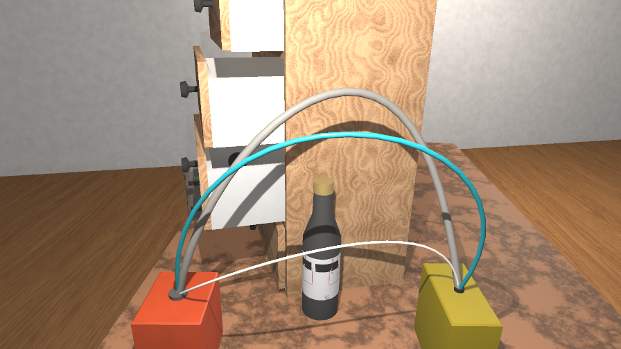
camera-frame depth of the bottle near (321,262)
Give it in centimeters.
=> 61.1 cm
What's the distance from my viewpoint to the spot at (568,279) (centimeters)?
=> 76.5 cm
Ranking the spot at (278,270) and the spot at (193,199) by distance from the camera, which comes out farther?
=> the spot at (193,199)
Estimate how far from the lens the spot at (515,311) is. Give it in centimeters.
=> 67.8 cm
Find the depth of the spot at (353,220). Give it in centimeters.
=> 67.6 cm
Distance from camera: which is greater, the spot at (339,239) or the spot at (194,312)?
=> the spot at (339,239)
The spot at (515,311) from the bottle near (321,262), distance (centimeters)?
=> 34.7 cm
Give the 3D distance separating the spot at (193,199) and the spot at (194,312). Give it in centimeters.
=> 46.7 cm
